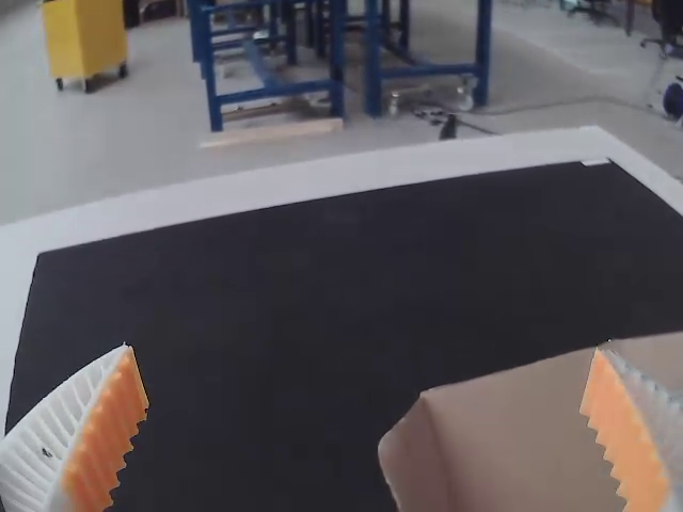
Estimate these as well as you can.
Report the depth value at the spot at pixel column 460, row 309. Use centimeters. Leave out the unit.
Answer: 65.3
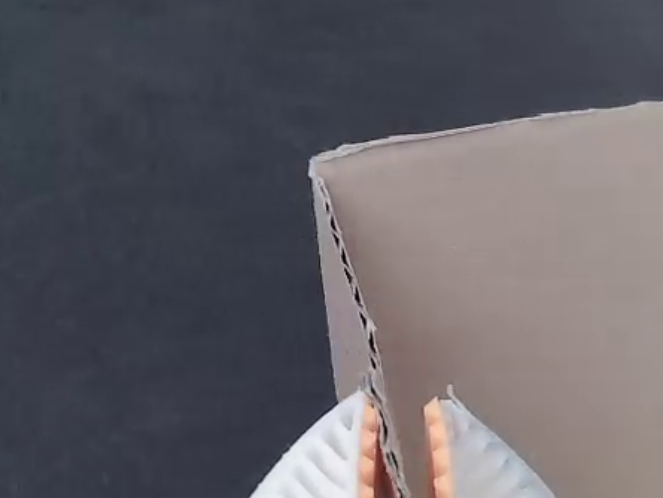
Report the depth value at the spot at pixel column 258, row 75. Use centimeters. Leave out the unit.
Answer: 37.6
